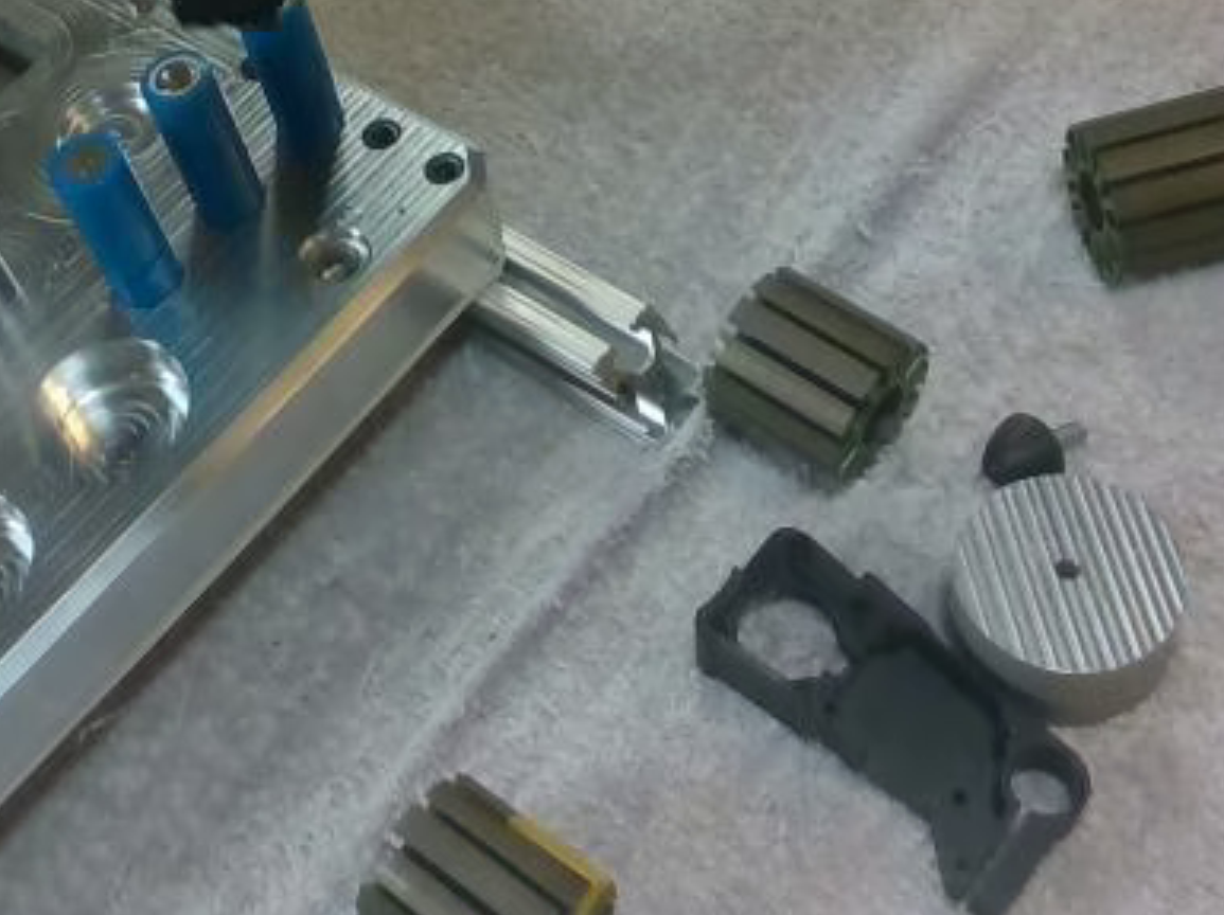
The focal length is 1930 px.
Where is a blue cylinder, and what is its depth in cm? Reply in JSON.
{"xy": [93, 176], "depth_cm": 43.2}
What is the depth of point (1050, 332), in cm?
47.8
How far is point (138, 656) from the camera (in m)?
0.450
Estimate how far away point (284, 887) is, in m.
0.432
